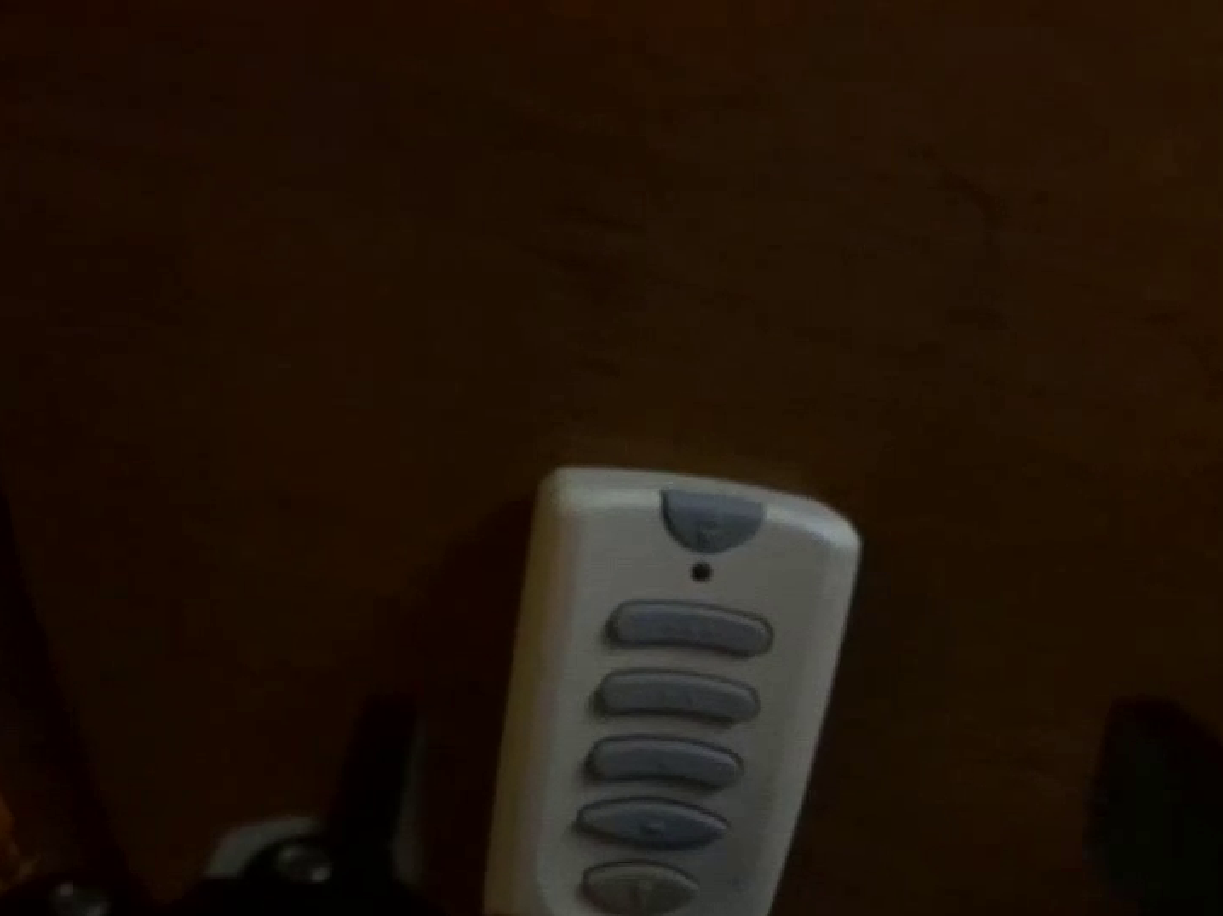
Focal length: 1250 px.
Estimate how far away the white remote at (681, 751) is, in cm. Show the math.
Physical size: about 4.9 cm
Edges: (507, 721), (807, 774)
Size in the image = sqrt((807 - 507)^2 + (774 - 721)^2) = 305 px
Depth = focal length * physical size / size in the image = 1250 * 4.9 / 305 = 20.1 cm
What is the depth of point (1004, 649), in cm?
22.0
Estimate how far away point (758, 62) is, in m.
0.181
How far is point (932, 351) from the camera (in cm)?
19.9
